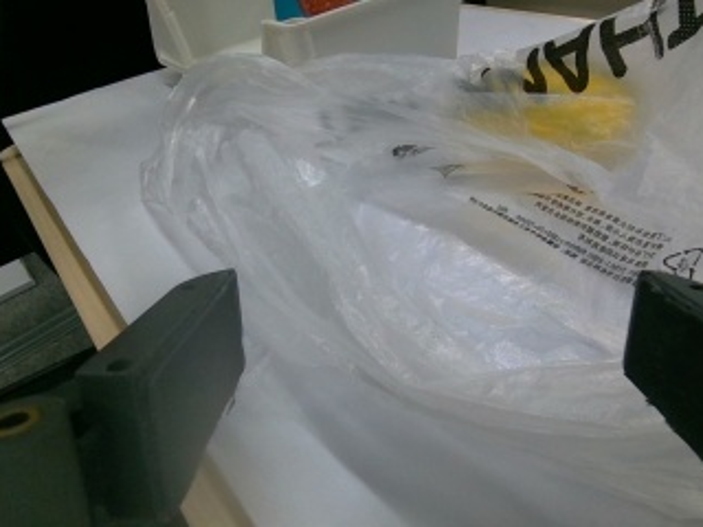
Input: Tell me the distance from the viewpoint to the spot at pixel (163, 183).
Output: approx. 33.5 centimeters
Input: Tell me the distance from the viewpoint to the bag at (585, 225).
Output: approx. 22.0 centimeters
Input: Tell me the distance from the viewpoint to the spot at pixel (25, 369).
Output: approx. 124.9 centimeters
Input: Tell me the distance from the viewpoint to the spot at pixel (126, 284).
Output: approx. 26.2 centimeters
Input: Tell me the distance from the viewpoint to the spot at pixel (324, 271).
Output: approx. 23.0 centimeters
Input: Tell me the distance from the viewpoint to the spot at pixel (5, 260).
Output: approx. 134.3 centimeters
